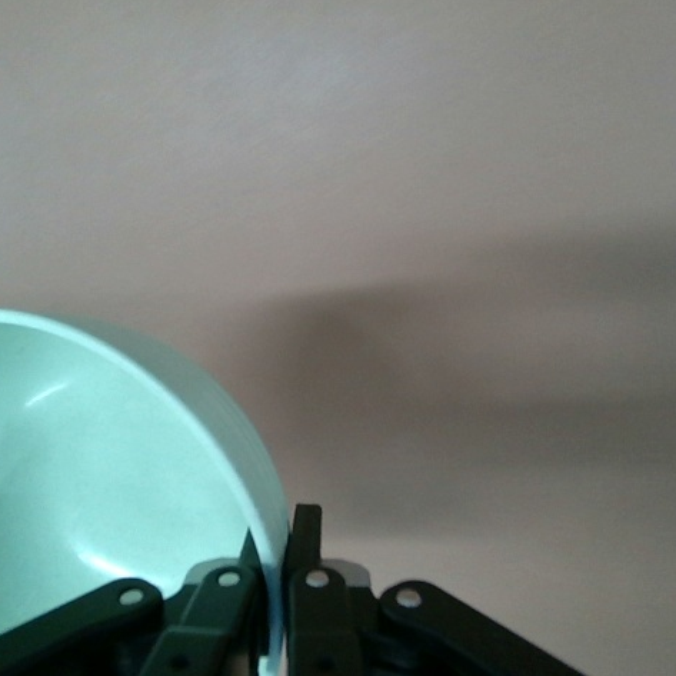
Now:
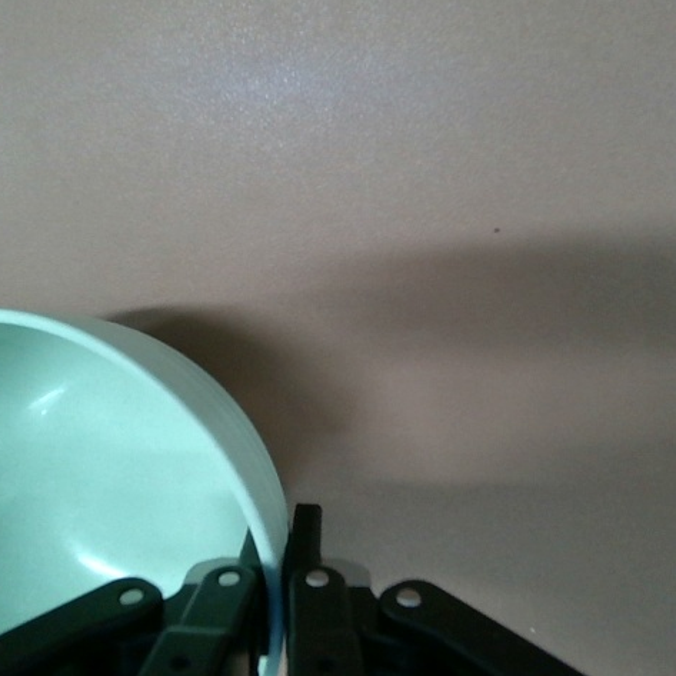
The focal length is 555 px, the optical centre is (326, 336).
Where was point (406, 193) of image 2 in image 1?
[202, 357]
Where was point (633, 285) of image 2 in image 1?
[310, 404]
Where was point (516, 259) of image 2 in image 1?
[256, 390]
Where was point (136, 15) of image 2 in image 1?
[66, 265]
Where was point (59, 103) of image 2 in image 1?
[29, 302]
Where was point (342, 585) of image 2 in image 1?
on the gripper
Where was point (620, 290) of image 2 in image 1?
[304, 407]
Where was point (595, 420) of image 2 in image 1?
[303, 468]
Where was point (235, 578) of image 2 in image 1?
on the gripper
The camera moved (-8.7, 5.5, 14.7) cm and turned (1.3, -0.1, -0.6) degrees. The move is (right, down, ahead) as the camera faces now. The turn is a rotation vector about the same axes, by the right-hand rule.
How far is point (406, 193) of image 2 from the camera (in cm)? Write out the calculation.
In image 1: (202, 357)
Lens distortion: small
Corrected for the turn = (202, 357) rotated by (-1.3, 0.1, 0.6) degrees = (203, 368)
Shift in x = 203 - 406 = -203 px
Pixels from centre = 203 - 326 = -123 px
Depth = (focal length × move right - pixels from centre × move ahead) / shift = (555 × (-8.7) - (-123) × 14.7) / (-203) = (-4828.5 - (-1808.1)) / (-203) = -3020.4 / (-203) = 14.9 cm
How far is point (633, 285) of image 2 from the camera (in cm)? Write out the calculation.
In image 1: (310, 404)
Lens distortion: small
Corrected for the turn = (310, 404) rotated by (-1.3, 0.1, 0.6) degrees = (310, 417)
Shift in x = 310 - 633 = -323 px
Pixels from centre = 310 - 326 = -16 px
Depth = (focal length × move right - pixels from centre × move ahead) / shift = (555 × (-8.7) - (-16) × 14.7) / (-323) = (-4828.5 - (-235.2)) / (-323) = -4593.3 / (-323) = 14.2 cm
